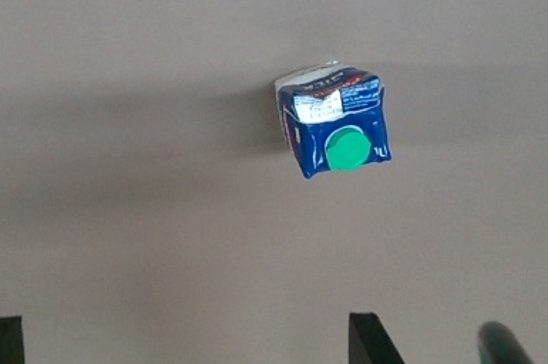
horizontal and vertical TCP correction for the dark-blue milk carton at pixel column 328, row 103 - right: 3.5 inches and up: 1.8 inches
estimated depth of the dark-blue milk carton - 15.8 inches
